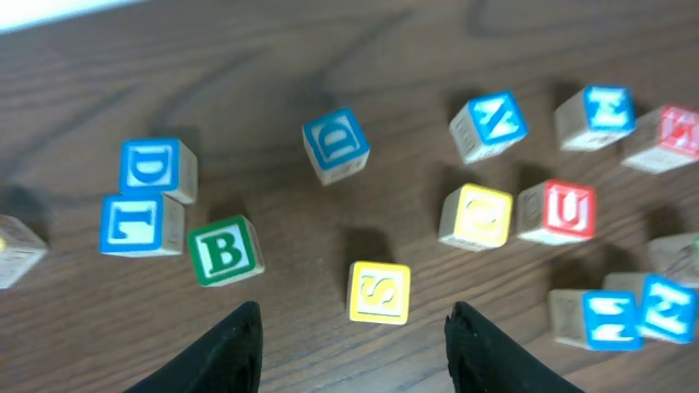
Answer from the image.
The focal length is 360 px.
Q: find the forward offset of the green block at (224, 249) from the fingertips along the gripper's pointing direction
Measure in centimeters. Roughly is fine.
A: The green block at (224, 249) is 8 cm ahead.
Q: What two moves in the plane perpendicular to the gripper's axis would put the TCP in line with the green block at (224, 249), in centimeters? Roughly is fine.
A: Aligning the claw with the green block at (224, 249) in the gripper's own frame takes 6 cm to the left and 3 cm down.
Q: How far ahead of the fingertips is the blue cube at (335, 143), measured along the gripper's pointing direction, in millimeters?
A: Around 122 mm forward.
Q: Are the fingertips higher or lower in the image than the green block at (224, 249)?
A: In the image, the fingertips appear lower than the green block at (224, 249).
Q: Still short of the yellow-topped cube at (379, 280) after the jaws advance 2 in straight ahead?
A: yes
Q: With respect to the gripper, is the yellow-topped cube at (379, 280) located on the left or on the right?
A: The answer is right.
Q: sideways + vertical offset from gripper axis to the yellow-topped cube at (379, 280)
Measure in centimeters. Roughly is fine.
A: To line the gripper up with the yellow-topped cube at (379, 280) in its own frame, it should move 1 cm to the right and 5 cm down.
